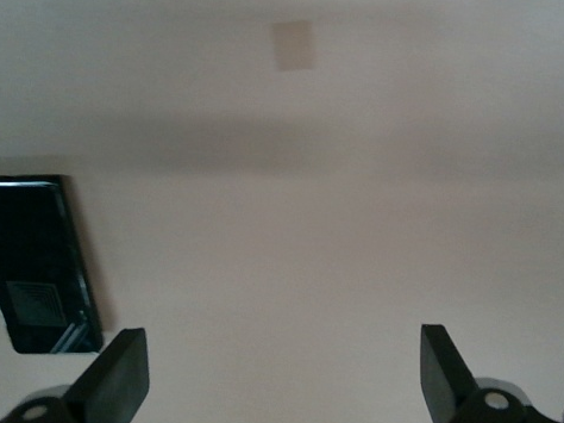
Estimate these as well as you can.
**Question:** does the black phone at pixel (x=17, y=215) fall within 12 centimetres of gripper tips
Yes or no?
**Answer:** no

